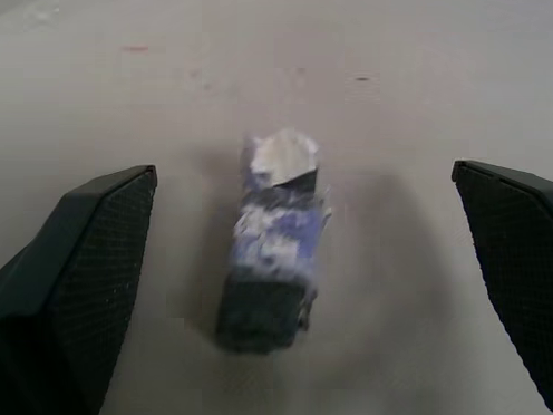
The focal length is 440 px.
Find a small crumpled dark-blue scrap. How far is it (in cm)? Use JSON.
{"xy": [270, 242], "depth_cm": 8.5}
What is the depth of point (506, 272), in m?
0.08
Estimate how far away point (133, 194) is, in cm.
8.3
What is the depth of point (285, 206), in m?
0.09
